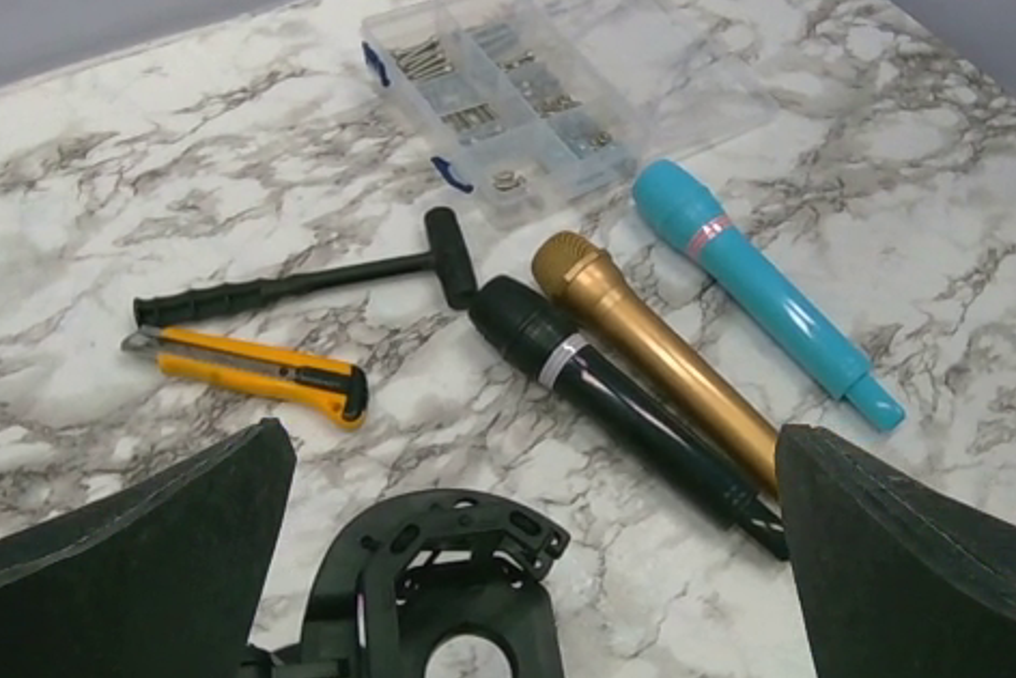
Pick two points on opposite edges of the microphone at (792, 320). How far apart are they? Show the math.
Real size: about 23.5 cm
Opposite edges: (644, 172), (896, 425)
Apparent size = sqrt((896 - 644)^2 + (425 - 172)^2) = 357 px
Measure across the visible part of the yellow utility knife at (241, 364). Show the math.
Real size: about 14.4 cm
Opposite edges: (133, 332), (366, 401)
Apparent size = sqrt((366 - 133)^2 + (401 - 332)^2) = 243 px
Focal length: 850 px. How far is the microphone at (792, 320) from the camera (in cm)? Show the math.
Depth = focal length * real size / apparent size = 850 * 23.5 / 357 = 56.0 cm
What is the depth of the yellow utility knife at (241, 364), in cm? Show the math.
Depth = focal length * real size / apparent size = 850 * 14.4 / 243 = 50.4 cm
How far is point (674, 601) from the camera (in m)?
0.461
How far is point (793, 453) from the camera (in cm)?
14.0
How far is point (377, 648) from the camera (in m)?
0.237
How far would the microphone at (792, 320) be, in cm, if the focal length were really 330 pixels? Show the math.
Depth = focal length * real size / apparent size = 330 * 23.5 / 357 = 21.7 cm
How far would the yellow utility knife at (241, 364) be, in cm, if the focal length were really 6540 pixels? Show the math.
Depth = focal length * real size / apparent size = 6540 * 14.4 / 243 = 387.6 cm
